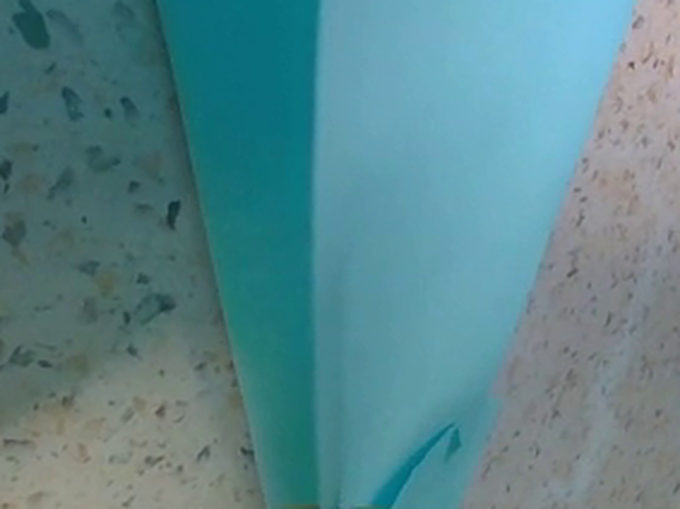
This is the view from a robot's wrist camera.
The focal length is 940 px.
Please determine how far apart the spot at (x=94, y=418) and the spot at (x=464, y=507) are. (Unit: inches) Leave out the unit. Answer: 4.0
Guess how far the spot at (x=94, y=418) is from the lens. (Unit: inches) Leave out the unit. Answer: 4.5
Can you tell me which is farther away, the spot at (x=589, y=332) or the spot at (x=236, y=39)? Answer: spot at (x=589, y=332)
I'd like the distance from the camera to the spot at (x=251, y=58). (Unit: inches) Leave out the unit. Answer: 4.2
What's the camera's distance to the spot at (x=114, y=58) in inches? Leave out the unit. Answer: 3.9
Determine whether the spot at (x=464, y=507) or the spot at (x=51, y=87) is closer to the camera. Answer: spot at (x=51, y=87)
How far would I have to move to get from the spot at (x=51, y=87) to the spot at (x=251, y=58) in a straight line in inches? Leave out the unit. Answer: 0.9
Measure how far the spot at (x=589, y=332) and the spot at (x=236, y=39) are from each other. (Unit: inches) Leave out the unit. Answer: 5.0
